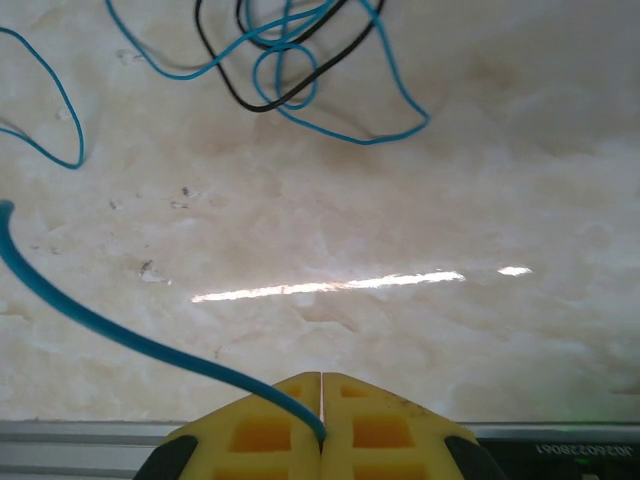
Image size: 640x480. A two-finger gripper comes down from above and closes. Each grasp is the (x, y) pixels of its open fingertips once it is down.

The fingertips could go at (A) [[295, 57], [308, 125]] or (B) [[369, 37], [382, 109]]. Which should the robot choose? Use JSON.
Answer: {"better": "A", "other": "misses"}

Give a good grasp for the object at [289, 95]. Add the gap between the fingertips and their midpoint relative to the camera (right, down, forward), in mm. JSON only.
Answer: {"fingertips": [[277, 69], [297, 134]], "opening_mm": 29, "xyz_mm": [-15, -64, 179]}

